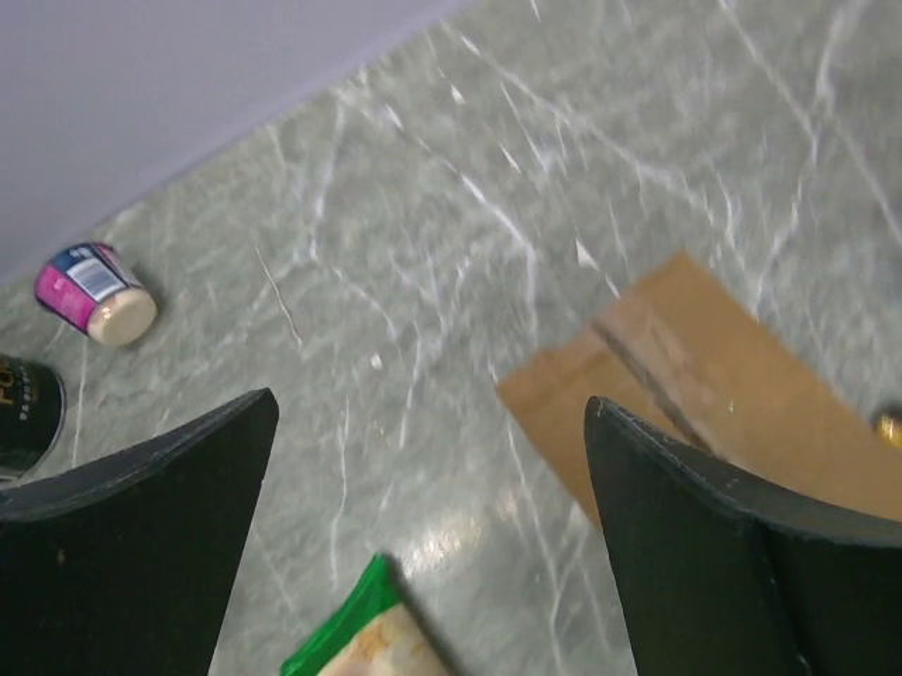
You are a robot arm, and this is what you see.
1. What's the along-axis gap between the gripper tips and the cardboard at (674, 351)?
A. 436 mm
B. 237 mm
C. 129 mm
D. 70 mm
D. 70 mm
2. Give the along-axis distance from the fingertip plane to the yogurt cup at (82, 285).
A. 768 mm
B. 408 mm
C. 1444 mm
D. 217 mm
D. 217 mm
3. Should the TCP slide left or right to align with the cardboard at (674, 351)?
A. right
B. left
A. right
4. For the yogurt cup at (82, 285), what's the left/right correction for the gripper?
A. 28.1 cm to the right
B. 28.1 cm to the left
B. 28.1 cm to the left
